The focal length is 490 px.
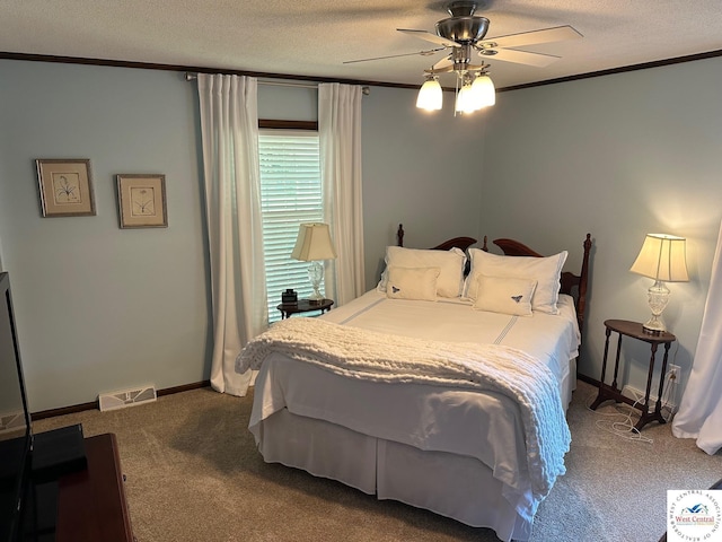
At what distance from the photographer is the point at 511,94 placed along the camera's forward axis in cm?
429

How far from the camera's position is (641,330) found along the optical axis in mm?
3270

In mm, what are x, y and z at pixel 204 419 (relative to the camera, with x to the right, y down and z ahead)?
(-1082, 1027, 3365)

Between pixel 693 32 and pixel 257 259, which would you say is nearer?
pixel 693 32

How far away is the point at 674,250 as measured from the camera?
3.03 meters

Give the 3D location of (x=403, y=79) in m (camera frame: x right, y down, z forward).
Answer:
(0.34, -1.55, 3.93)

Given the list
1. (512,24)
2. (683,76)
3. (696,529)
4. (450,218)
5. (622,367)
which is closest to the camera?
(696,529)

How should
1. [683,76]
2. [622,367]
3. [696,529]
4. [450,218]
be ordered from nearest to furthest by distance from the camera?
1. [696,529]
2. [683,76]
3. [622,367]
4. [450,218]

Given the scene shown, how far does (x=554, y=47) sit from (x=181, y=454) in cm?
329

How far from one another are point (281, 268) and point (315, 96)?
1.40 metres

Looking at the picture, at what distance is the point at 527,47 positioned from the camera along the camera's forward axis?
2.87 m

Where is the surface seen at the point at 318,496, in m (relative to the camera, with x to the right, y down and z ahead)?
(-0.23, 1.20, 2.59)

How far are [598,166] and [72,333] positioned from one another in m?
4.00

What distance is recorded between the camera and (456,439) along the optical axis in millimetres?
2256

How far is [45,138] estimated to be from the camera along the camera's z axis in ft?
10.2

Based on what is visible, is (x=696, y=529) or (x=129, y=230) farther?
(x=129, y=230)

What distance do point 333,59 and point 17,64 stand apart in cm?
193

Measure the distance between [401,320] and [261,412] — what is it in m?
1.09

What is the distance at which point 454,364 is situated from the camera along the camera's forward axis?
7.45 ft

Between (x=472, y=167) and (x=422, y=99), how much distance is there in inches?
96.0

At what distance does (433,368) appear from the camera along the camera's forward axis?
2301mm

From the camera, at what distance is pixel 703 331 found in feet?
9.97
